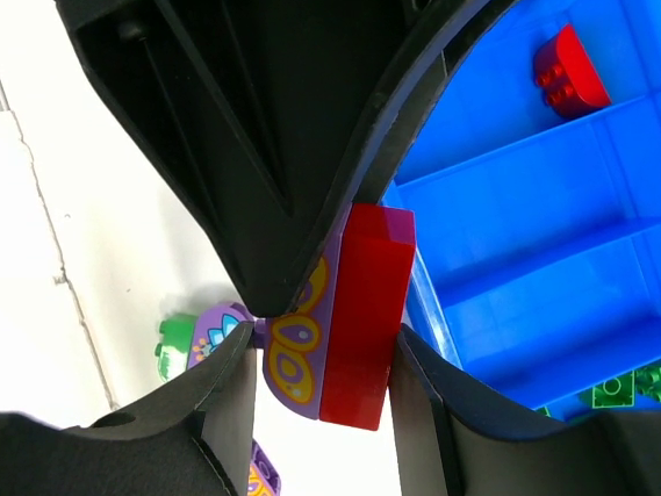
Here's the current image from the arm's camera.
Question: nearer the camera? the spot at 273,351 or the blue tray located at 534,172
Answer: the spot at 273,351

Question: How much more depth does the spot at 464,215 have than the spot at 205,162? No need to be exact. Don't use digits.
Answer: two hundred thirty-eight millimetres

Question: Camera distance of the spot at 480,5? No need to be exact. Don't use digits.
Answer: seventy-one millimetres

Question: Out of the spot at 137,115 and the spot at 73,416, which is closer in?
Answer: the spot at 137,115

